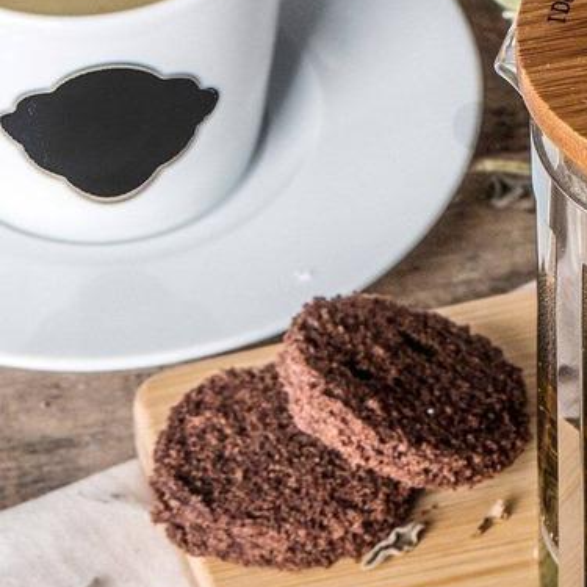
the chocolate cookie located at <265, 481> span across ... 5.3 cm
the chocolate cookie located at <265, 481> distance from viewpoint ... 67.1 cm
